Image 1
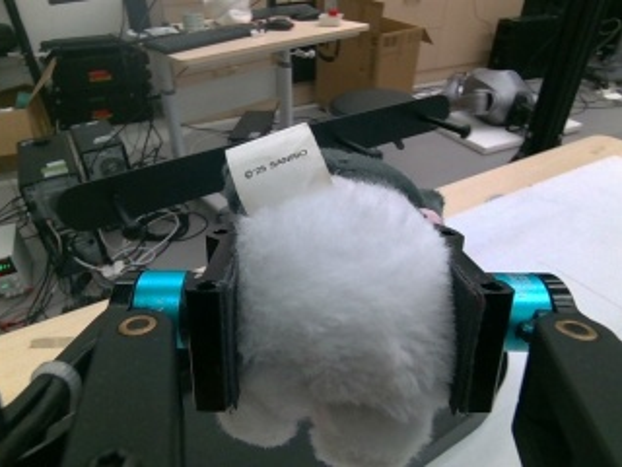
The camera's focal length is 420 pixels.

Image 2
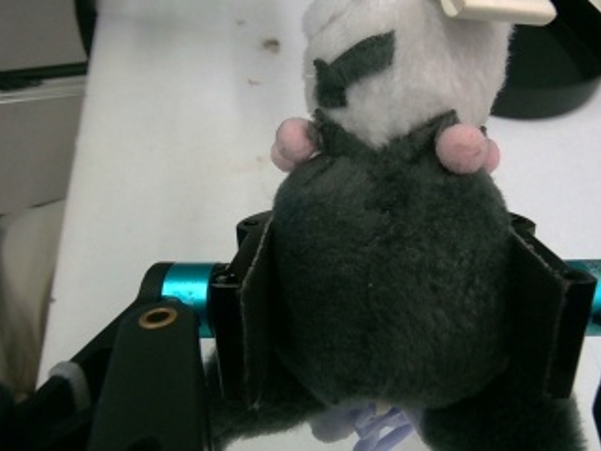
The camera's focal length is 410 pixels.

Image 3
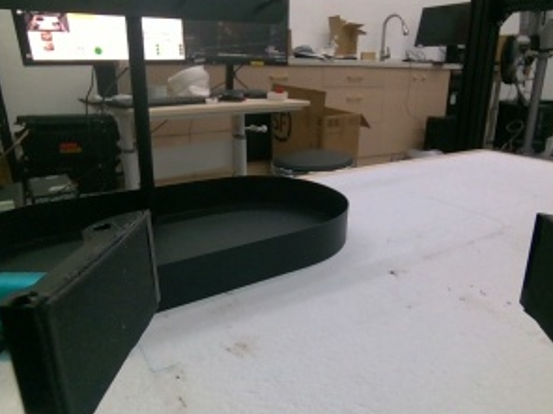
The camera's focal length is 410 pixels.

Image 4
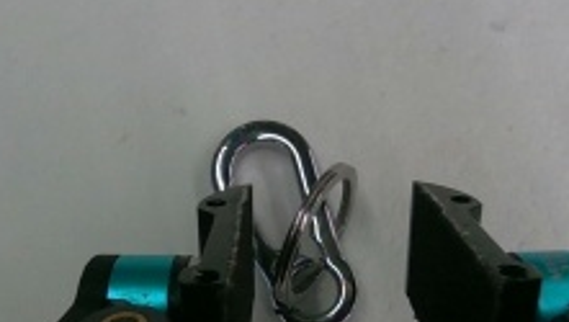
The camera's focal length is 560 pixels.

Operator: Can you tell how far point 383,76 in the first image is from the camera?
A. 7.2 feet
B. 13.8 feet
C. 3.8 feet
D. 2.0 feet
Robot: A
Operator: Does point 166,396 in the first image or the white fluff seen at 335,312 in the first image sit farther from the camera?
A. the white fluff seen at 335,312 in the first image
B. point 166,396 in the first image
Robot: A
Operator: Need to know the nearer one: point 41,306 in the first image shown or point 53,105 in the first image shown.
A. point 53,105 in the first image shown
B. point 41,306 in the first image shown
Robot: B
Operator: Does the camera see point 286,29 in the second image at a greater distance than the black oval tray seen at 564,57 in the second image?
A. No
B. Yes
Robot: B
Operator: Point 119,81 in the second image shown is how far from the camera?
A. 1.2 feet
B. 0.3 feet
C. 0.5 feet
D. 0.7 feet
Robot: A
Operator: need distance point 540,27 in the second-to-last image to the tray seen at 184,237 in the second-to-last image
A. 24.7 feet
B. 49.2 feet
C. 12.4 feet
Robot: C
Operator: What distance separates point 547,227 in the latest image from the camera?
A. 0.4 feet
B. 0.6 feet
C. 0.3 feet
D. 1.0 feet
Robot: A
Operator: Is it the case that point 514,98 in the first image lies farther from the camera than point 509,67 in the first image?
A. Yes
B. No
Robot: B
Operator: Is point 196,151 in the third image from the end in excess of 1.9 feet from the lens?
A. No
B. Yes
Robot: A
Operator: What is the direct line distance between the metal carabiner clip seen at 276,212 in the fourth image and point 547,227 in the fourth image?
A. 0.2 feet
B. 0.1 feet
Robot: A
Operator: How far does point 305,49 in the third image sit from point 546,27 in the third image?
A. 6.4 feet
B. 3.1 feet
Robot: A
